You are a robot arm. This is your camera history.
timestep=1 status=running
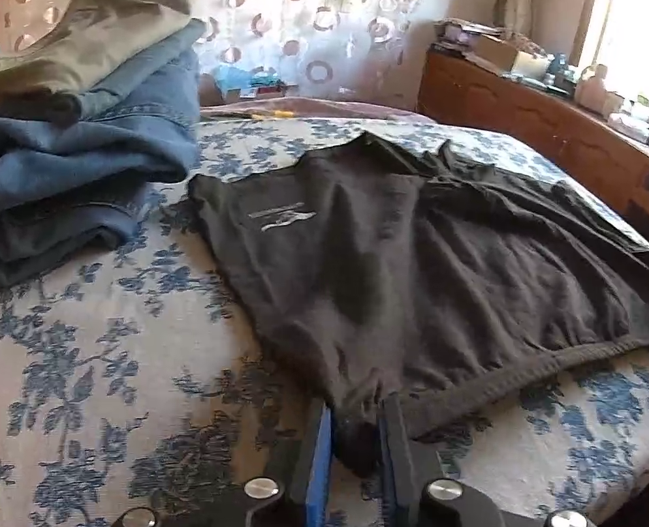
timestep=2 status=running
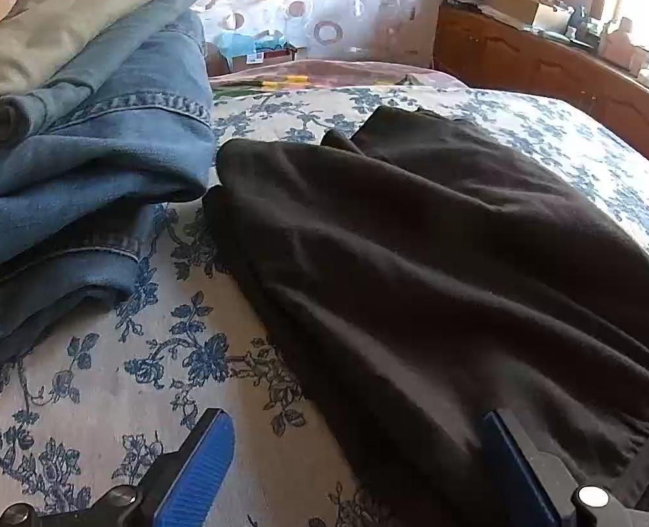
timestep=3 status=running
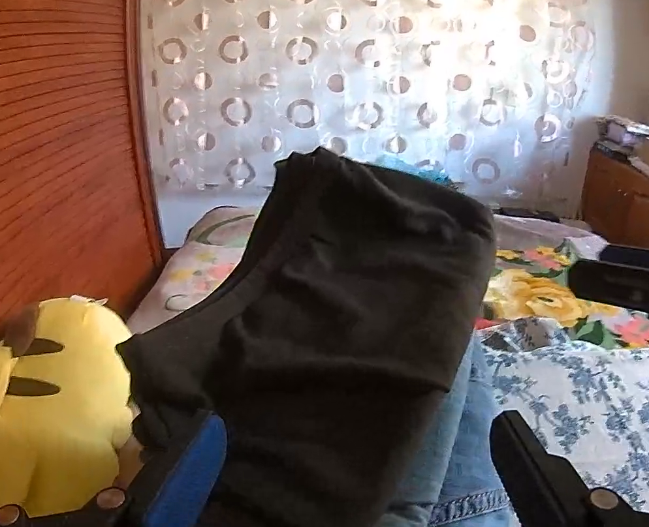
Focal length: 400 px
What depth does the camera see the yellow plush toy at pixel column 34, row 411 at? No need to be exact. 39 cm.
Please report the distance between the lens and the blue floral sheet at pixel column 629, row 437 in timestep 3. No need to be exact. 26 cm.
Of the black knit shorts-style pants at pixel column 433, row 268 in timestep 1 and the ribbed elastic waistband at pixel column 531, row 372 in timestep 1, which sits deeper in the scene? The black knit shorts-style pants.
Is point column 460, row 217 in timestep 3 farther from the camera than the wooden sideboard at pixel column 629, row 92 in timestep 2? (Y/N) N.
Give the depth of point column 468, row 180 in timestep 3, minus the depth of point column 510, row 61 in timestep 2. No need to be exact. 43 cm.
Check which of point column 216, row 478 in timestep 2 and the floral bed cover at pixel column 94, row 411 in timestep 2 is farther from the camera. The floral bed cover at pixel column 94, row 411 in timestep 2.
